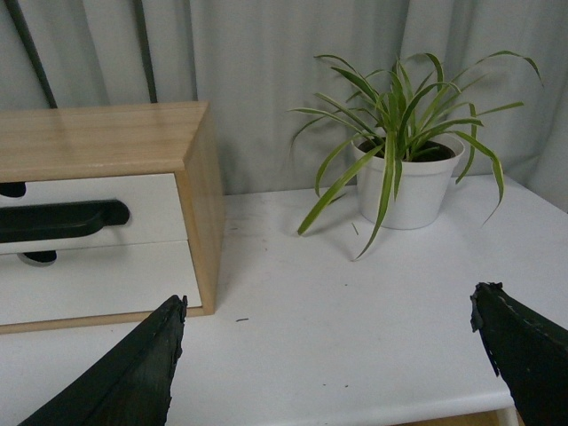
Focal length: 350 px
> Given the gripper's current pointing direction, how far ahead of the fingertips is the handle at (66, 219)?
around 21.2 cm
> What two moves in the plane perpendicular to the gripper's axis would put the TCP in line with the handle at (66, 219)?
21.7 cm to the left and 10.0 cm down
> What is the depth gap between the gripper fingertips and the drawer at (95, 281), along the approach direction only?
around 23.9 cm
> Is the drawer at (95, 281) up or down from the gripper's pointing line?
down
